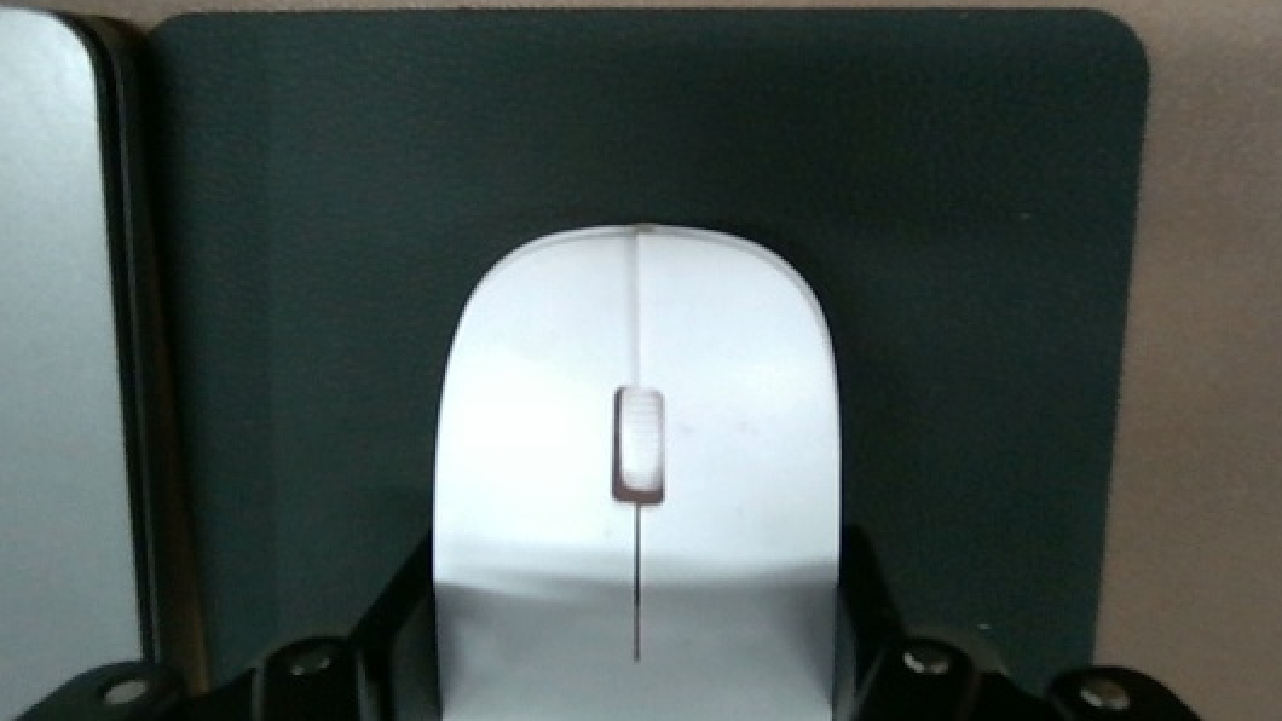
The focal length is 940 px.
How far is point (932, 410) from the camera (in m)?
0.159
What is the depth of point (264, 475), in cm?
16.5
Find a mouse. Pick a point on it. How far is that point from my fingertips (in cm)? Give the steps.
Where the fingertips would meet: pixel (645, 604), depth ≈ 16.4 cm
Mouse: pixel (639, 446), depth ≈ 12.8 cm
Forward = object depth - fingertip depth = 12.8 - 16.4 = -3.6 cm
Right of the fingertips ≈ 0.2 cm
Down from the fingertips ≈ -3.5 cm
Straight-line distance = sqrt(forward^2 + right^2 + down^2) = sqrt((-3.6)^2 + 0.2^2 + (-3.5)^2) = 5.0 cm
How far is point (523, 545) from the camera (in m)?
0.128
